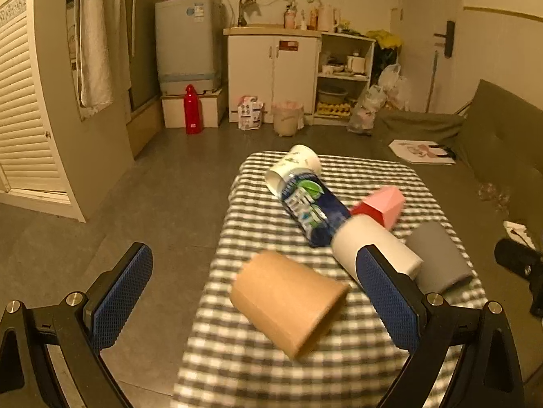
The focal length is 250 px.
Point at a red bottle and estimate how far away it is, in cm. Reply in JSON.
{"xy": [192, 109], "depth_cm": 182.4}
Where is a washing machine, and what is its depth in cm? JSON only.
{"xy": [187, 42], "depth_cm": 164.4}
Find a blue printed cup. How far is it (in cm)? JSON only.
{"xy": [314, 208], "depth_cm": 30.5}
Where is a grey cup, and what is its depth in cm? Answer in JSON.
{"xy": [439, 257], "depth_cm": 22.0}
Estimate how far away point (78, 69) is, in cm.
87.6
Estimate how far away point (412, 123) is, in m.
1.070
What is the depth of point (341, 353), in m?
0.195
